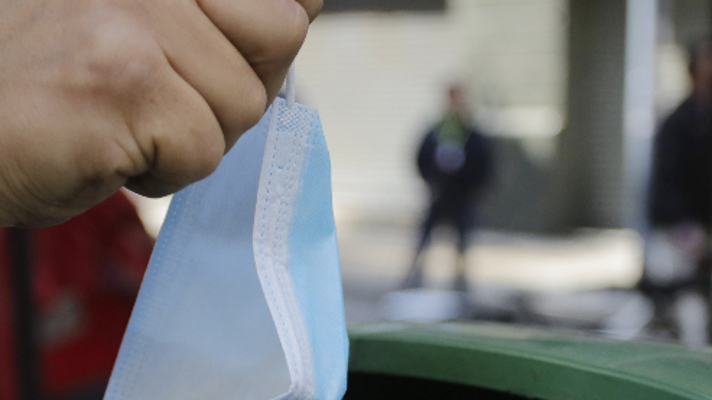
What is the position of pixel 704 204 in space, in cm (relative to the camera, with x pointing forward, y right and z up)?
(770, 210, -3)

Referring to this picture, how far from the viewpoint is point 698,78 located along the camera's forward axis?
778cm

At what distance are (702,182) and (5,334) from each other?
5209 millimetres

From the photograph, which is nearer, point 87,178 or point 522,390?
point 87,178

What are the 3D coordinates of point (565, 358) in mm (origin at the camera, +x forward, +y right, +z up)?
(1261, 210, -160)

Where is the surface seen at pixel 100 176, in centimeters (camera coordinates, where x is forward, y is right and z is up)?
(97, -20, 2)

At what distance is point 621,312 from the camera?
8319 millimetres

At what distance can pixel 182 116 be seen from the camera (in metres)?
0.95

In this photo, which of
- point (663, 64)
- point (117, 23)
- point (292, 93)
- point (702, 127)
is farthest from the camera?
point (663, 64)

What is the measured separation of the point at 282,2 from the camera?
3.23 feet

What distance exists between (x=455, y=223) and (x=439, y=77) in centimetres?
415

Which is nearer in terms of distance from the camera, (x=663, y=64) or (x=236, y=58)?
(x=236, y=58)

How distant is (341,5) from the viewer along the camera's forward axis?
15528 millimetres

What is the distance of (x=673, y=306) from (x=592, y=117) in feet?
22.2

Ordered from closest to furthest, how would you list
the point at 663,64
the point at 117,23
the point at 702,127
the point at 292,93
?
the point at 117,23
the point at 292,93
the point at 702,127
the point at 663,64

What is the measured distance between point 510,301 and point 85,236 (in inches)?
172

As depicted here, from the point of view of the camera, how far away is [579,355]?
1268mm

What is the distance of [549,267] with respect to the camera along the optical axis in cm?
1241

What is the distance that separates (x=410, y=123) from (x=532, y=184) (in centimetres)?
186

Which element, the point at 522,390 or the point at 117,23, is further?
the point at 522,390

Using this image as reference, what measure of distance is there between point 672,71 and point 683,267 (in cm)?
630

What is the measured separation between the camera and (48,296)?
357cm

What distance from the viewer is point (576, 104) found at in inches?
557
